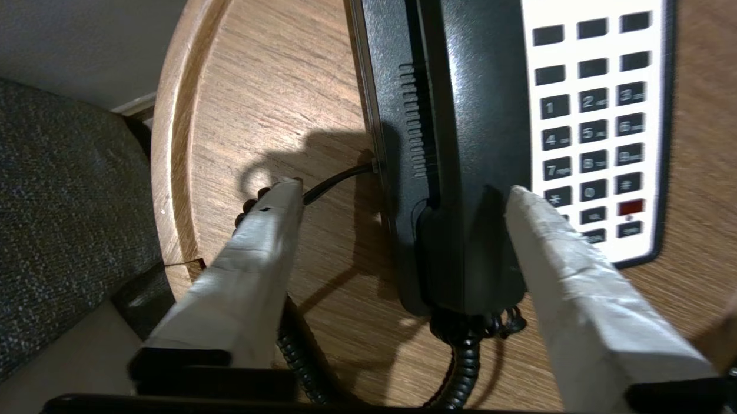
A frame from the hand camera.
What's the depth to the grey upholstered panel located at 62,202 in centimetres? 39.5 cm.
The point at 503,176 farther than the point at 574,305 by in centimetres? 6.8 cm.
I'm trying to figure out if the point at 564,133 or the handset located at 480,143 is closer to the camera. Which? The handset located at 480,143.
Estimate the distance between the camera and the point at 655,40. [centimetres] 17.3 cm.
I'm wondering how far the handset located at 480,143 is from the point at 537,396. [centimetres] 19.5 cm.
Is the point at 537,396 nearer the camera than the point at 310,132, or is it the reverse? The point at 310,132.
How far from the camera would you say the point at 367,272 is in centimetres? 22.9 cm.
